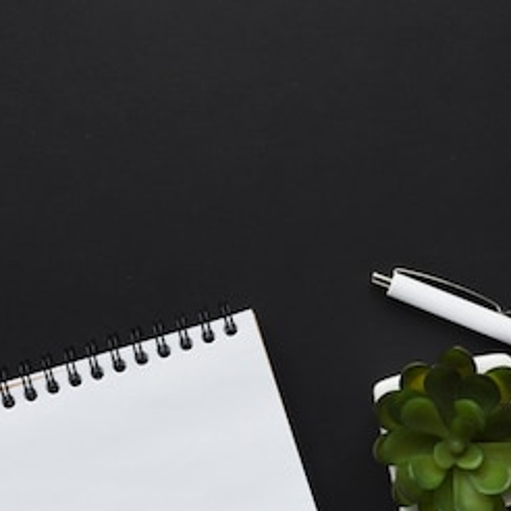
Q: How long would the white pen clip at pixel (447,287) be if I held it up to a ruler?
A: 5.1 centimeters
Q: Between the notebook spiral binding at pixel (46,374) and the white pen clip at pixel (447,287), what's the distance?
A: 15.3 centimeters
